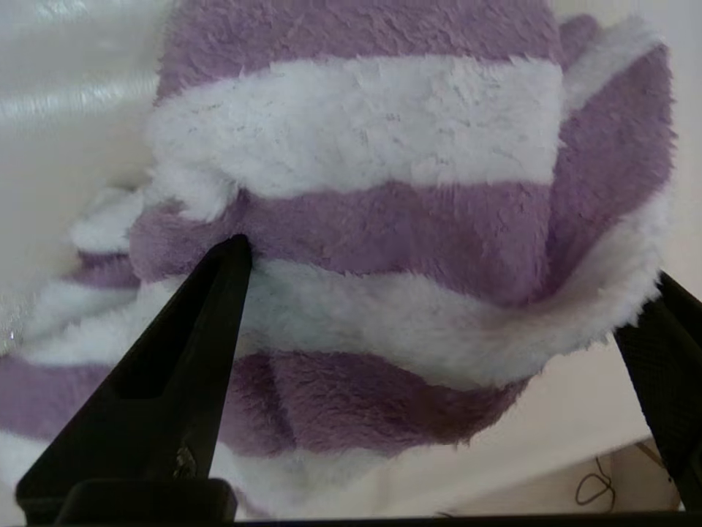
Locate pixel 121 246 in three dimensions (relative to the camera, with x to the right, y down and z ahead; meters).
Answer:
(-0.069, -0.005, 0.148)

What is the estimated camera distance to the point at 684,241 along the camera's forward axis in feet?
0.58

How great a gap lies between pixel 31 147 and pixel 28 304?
0.158ft

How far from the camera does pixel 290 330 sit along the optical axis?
11.9 cm

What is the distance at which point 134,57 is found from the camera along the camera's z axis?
0.451 ft

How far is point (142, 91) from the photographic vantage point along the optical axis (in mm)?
140

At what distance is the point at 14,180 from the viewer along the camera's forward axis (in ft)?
0.47

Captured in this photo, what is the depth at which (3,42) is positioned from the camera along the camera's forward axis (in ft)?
0.44

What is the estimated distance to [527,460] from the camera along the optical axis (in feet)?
0.63

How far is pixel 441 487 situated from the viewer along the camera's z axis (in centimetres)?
18.9

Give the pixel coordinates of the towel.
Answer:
(372, 220)

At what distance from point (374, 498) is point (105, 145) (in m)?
0.16

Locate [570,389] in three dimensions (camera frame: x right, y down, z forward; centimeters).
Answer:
(9.0, 5.1, 18.5)

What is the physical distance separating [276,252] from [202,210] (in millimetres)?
19

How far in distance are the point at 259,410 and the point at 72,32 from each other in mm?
114
